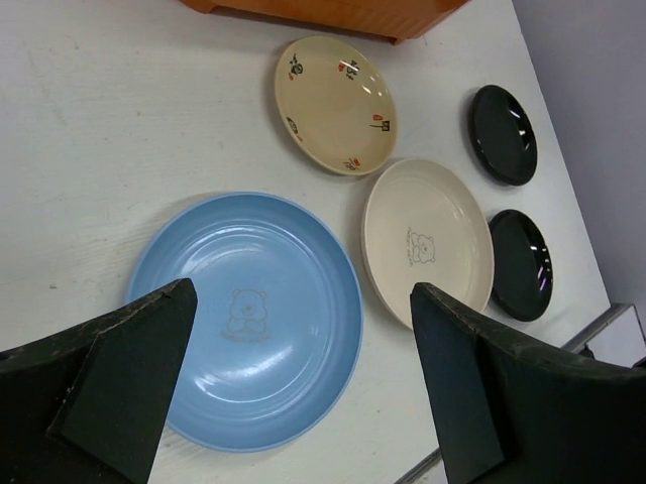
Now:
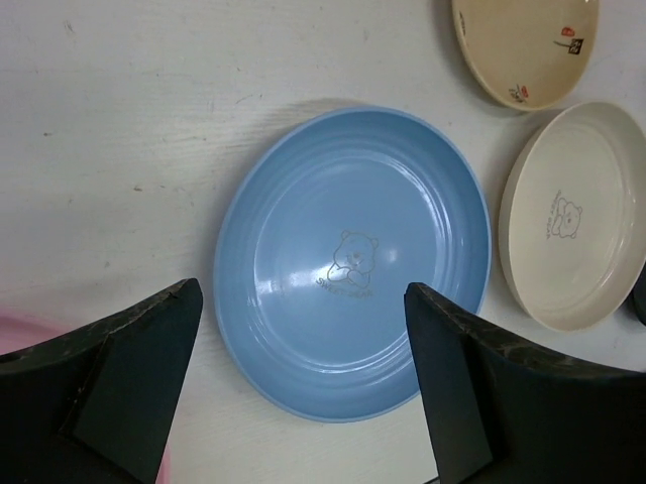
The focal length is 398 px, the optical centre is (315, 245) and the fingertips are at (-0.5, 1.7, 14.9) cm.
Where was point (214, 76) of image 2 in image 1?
[106, 193]
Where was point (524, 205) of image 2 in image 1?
[382, 244]
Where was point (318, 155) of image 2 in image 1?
[200, 235]
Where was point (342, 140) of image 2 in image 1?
[217, 221]
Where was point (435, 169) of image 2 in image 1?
[300, 231]
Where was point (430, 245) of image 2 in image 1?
[312, 290]
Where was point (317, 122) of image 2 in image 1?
[194, 208]
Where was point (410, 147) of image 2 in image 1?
[275, 218]
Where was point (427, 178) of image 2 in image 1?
[296, 239]
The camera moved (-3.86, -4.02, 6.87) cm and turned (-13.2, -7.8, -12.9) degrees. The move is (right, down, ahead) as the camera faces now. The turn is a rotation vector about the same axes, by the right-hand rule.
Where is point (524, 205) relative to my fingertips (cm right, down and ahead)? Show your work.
Same point in image 1: (382, 244)
Lens distortion: small
Without the rotation = (382, 244) rotated by (13.2, 7.8, 12.9) degrees = (451, 172)
Disparity in x = 451 - 524 = -73 px
Pixels from centre = 451 - 315 = 136 px
Depth = (focal length * move right - pixels from centre * move ahead) / disparity = (398 * (-3.86) - 136 * 6.87) / (-73) = (-1536.28 - 934.32) / (-73) = -2470.6 / (-73) = 33.8 cm
Right of the camera ~ 17.9 cm
Down from the camera ~ -3.5 cm
Offset = (right, down, depth) - fingertips = (17.9, -3.5, 33.8) - (-0.5, 1.7, 14.9) = (18.4, -5.2, 18.9) cm
Between the fingers? no
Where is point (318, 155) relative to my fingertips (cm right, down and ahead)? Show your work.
Same point in image 1: (200, 235)
Lens distortion: small
Without the rotation = (200, 235) rotated by (13.2, 7.8, 12.9) degrees = (269, 123)
Disparity in x = 269 - 318 = -49 px
Pixels from centre = 269 - 315 = -46 px
Depth = (focal length * move right - pixels from centre * move ahead) / disparity = (398 * (-3.86) - (-46) * 6.87) / (-49) = (-1536.28 - (-316.02)) / (-49) = -1220.26 / (-49) = 24.9 cm
Right of the camera = (x - centre x) * depth / focal length = (318 - 315) * 24.9 / 398 = 0.2 cm
Down from the camera = (y - centre y) * depth / focal length = (155 - 245) * 24.9 / 398 = -5.6 cm
Offset = (right, down, depth) - fingertips = (0.2, -5.6, 24.9) - (-0.5, 1.7, 14.9) = (0.7, -7.3, 10.0) cm
Between the fingers? no
